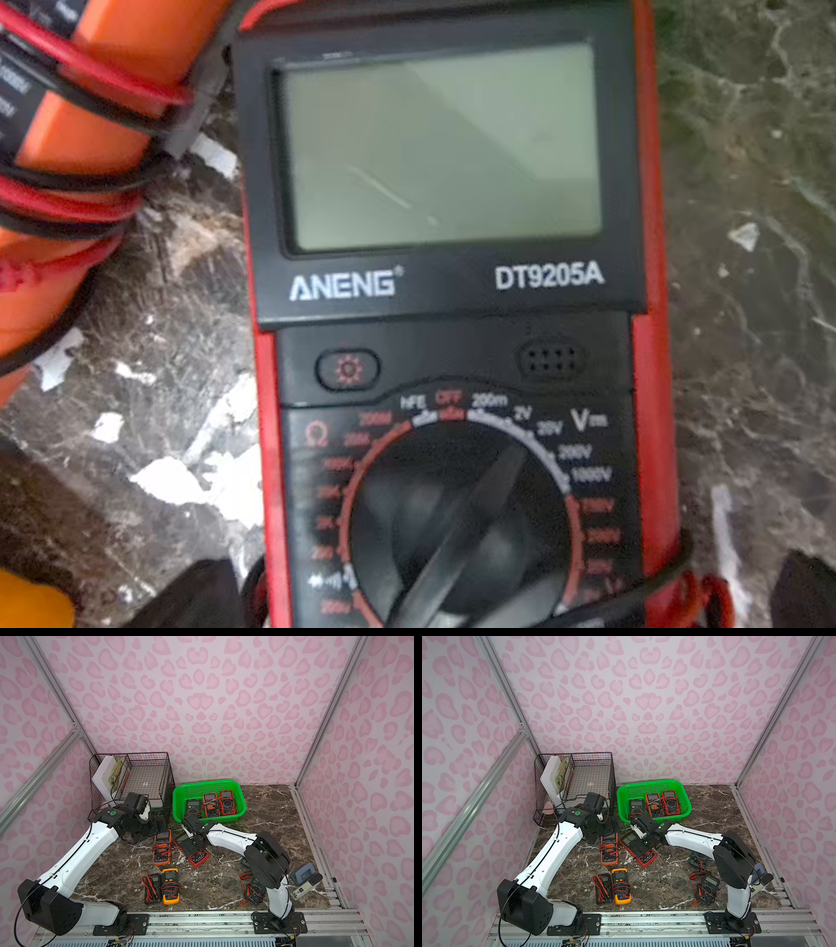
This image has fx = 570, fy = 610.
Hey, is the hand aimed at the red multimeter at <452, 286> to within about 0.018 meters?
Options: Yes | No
No

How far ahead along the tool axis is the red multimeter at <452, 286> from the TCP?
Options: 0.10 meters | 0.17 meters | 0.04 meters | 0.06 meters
0.04 meters

